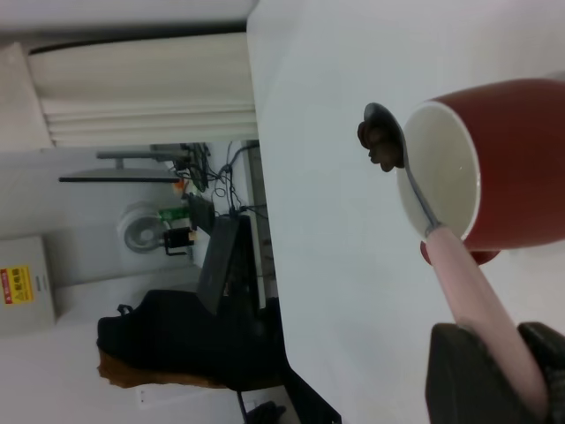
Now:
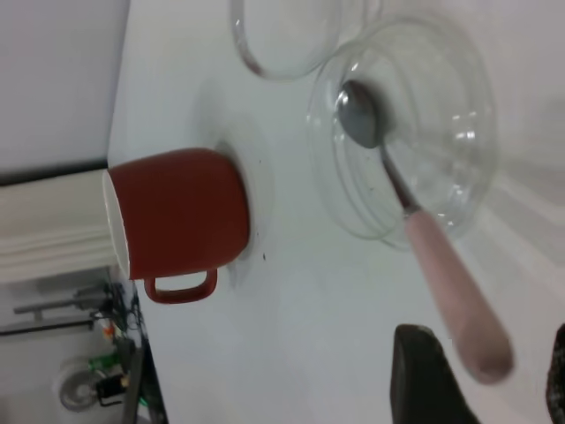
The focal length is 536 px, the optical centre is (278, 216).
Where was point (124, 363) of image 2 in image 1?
[196, 219]
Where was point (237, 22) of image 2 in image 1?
out of view
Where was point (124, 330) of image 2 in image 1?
[201, 190]
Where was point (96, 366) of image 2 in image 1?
[166, 217]
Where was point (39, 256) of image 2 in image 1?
[167, 124]
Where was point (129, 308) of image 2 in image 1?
[215, 173]
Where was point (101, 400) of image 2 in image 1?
[168, 249]
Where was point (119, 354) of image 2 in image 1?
[191, 210]
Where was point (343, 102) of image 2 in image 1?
out of view
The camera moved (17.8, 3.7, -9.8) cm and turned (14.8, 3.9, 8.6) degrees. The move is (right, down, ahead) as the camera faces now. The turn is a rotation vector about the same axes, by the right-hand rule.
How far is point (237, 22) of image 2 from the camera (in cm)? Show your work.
Match in image 1: out of view, so can't triangulate
Estimated depth ~ 34.2 cm
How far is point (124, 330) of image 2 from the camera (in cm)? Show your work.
Match in image 1: (201, 190)
Lens distortion: small
Without the rotation = (201, 190) rotated by (-14.8, -3.9, -8.6) degrees = (168, 345)
Parallax in x = 168 - 124 = 44 px
Pixels from centre = 168 - 278 = -110 px
Depth = (focal length * move right - pixels from centre * move ahead) / parallax = (536 * 17.8 - (-110) * (-9.8)) / 44 = (9540.8 - 1078) / 44 = 8462.8 / 44 = 192.3 cm
